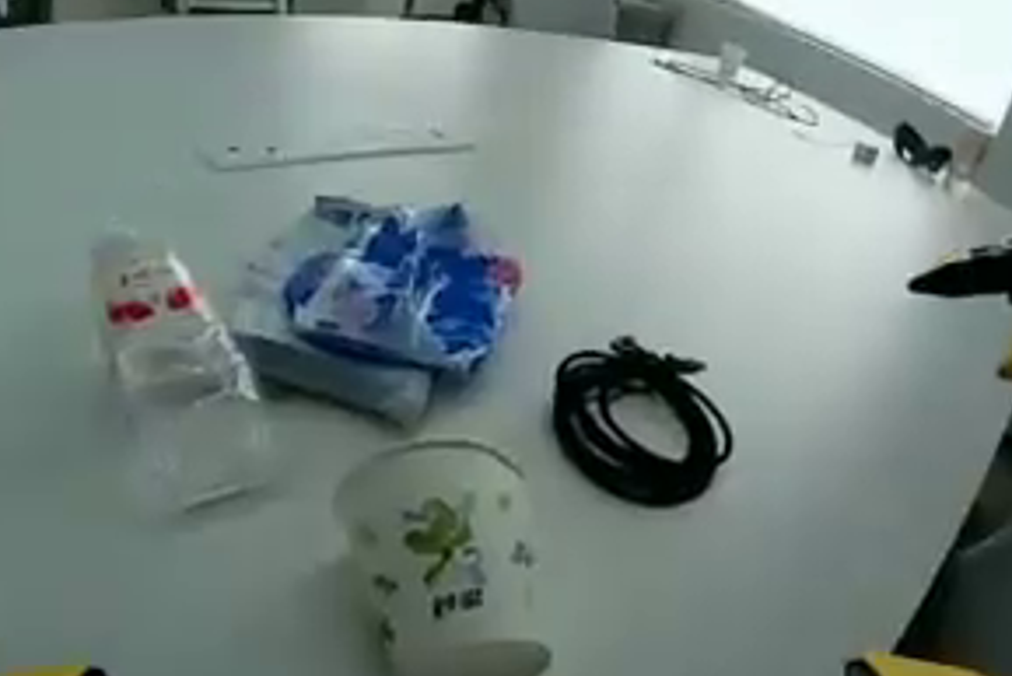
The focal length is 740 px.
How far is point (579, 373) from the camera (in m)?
0.423
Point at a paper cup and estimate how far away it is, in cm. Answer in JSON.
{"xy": [435, 513], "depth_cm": 24.7}
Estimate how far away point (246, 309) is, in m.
0.401
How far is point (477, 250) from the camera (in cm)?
48.4
